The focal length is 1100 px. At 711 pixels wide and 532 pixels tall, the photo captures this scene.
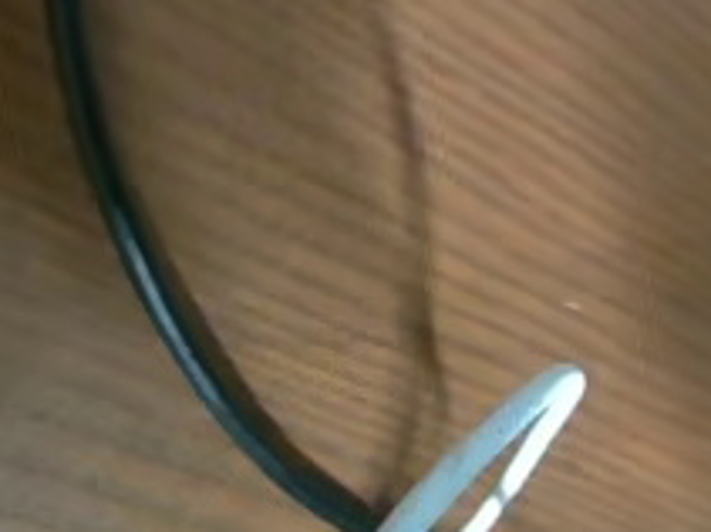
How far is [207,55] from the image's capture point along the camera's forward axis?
0.502 ft

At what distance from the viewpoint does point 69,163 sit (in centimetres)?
14.4

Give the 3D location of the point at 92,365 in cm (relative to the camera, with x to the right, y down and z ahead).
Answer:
(-3.7, 1.4, 15.1)

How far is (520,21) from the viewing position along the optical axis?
18.2cm

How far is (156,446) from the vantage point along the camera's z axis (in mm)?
158

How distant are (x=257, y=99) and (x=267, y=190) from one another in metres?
0.013

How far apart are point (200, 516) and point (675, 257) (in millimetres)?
102

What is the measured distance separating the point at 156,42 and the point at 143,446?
0.057 meters

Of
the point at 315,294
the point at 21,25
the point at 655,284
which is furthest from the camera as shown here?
the point at 655,284

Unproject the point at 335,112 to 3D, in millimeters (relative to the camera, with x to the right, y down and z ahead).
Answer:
(-4, -22, 165)

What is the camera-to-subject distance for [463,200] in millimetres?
181

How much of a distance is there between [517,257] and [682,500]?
0.232 feet

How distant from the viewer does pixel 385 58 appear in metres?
0.169

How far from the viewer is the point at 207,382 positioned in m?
0.158

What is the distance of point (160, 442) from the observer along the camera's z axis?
0.159 meters

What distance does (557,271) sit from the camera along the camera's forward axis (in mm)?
195

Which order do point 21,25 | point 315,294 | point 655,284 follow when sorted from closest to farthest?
point 21,25, point 315,294, point 655,284

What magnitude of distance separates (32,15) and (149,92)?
19mm

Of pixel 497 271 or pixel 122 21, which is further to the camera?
pixel 497 271

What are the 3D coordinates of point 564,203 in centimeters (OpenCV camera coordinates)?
(3.4, -1.0, 19.3)

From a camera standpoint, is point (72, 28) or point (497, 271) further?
point (497, 271)

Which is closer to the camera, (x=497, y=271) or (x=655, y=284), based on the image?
(x=497, y=271)

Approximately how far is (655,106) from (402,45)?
0.054 meters
